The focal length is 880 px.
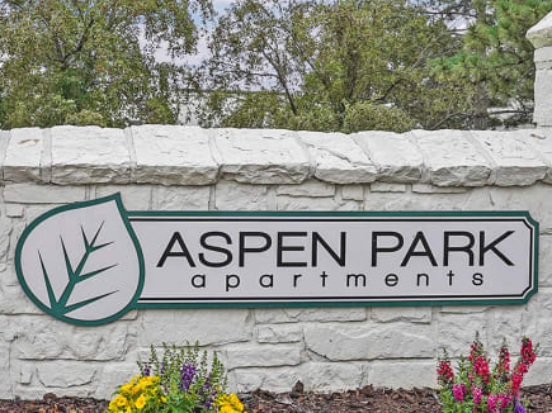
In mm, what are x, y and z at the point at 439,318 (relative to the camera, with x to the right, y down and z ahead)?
(829, 570, 4464)

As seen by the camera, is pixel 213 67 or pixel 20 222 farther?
pixel 213 67

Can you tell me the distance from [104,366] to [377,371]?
4.44 feet

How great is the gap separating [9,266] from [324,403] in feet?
5.35

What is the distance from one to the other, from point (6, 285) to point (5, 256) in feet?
0.45

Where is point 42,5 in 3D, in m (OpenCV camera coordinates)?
(-3.13, -2.69, 11.74)

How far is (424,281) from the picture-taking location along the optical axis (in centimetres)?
441

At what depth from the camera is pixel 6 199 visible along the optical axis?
159 inches

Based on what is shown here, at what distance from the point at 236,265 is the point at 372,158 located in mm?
846

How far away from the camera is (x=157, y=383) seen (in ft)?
12.0

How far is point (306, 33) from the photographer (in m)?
11.2

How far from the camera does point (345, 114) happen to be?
1074cm

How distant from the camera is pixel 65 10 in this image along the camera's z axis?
11500 mm

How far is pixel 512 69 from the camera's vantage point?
34.1 ft

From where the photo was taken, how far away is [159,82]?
12.8 m

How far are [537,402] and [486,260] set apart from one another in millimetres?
737

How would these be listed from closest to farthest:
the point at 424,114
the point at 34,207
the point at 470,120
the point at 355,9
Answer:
the point at 34,207
the point at 355,9
the point at 424,114
the point at 470,120

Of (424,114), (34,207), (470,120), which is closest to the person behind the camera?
(34,207)

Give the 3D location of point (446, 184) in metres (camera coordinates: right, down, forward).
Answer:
(0.84, -0.11, 4.38)

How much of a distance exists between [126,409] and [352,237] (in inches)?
54.9

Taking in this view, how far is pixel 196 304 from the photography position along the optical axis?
4.18 metres

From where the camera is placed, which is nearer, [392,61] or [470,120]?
[392,61]

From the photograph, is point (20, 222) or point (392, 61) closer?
point (20, 222)
